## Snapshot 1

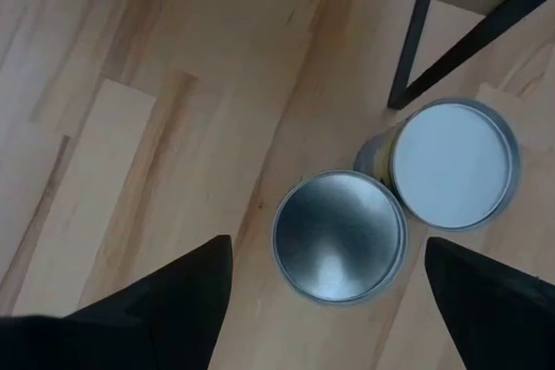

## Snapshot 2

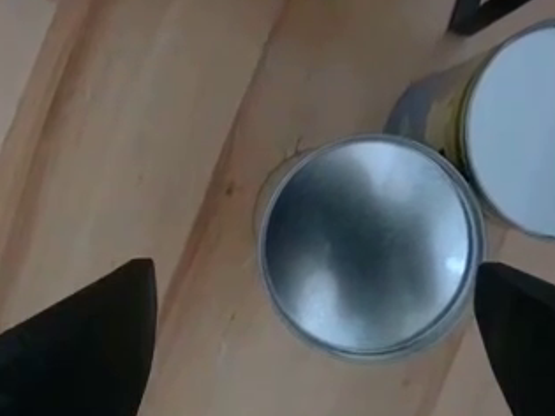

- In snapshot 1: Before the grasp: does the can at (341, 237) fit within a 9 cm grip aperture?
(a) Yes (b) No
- a
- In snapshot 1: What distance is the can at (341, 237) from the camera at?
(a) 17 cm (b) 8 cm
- a
